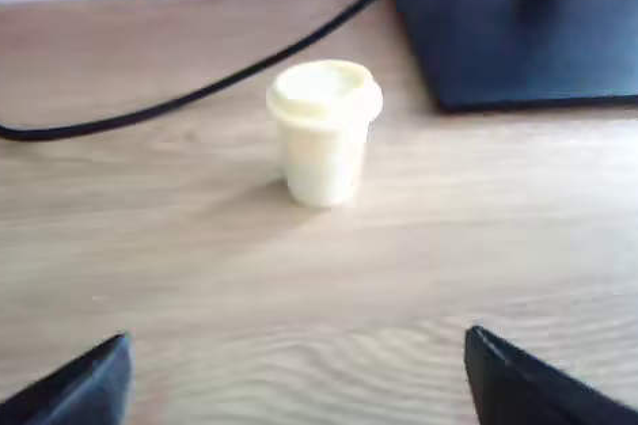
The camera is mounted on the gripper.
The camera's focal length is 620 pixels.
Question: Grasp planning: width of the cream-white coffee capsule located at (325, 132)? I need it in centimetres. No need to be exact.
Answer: 3 centimetres

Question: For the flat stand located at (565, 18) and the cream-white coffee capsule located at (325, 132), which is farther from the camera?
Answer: the flat stand

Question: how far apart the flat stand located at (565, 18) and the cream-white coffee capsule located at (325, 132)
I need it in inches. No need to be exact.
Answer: 7 inches

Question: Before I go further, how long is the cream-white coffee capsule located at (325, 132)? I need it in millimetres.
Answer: 50 millimetres

